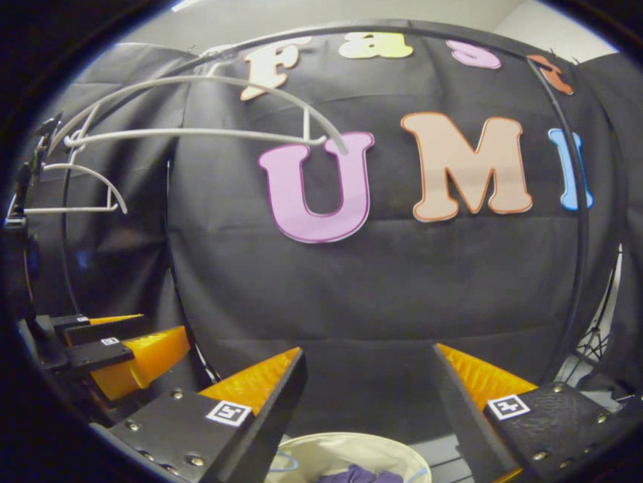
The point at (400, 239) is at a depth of 53.4 cm.
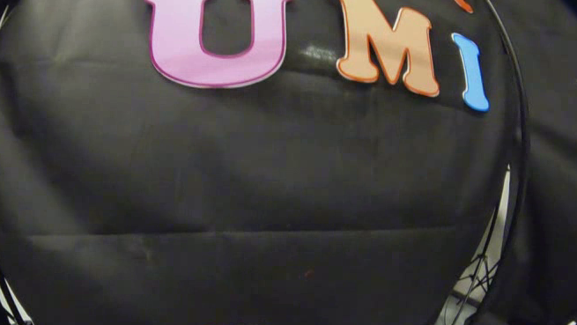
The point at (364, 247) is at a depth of 54.0 cm.
